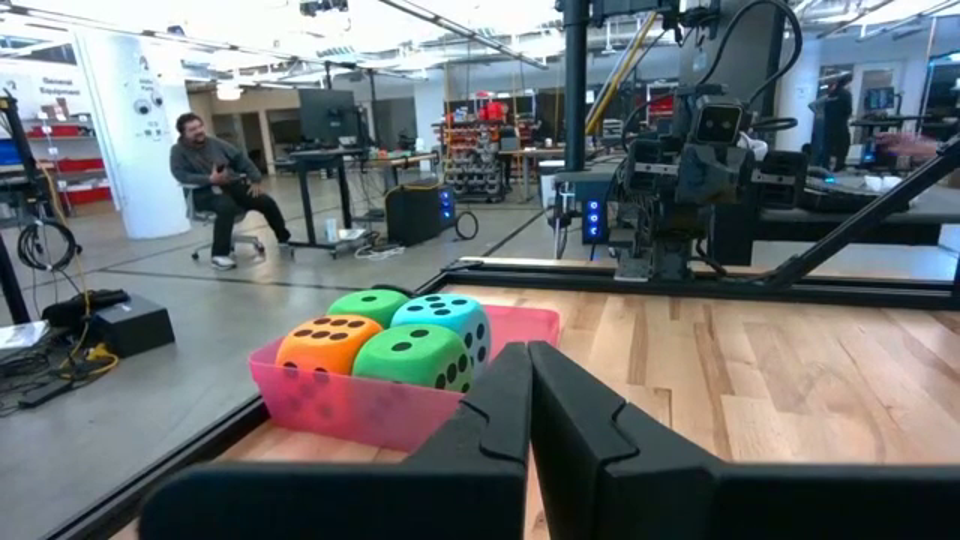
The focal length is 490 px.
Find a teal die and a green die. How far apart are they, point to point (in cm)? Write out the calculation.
Teal die: at (455, 312), depth ≈ 47.8 cm
Green die: at (414, 354), depth ≈ 39.0 cm
Offset across the image ≈ 3.8 cm
Depth offset = 47.8 − 39.0 = 8.8 cm
Distance = √(offset across the image² + depth offset²) = √(3.8² + 8.8²) = 9.6 cm
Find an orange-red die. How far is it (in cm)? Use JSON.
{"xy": [321, 345], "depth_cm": 41.6}
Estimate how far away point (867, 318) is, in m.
0.60
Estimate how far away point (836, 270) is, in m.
0.75
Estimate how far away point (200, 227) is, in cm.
593.0
